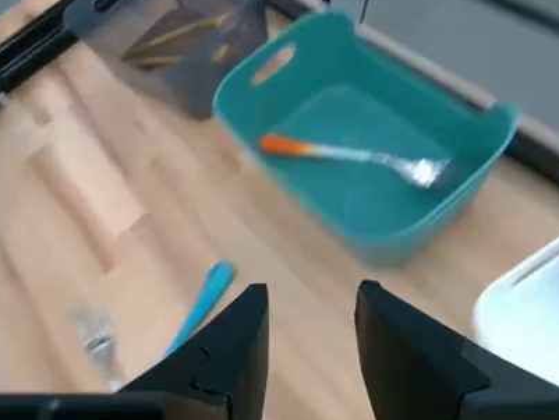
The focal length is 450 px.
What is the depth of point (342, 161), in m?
0.399
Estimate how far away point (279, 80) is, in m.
0.404
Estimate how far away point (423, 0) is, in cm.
164.2
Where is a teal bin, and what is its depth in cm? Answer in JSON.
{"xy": [338, 95], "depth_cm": 43.0}
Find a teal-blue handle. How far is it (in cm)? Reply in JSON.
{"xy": [219, 275], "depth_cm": 37.8}
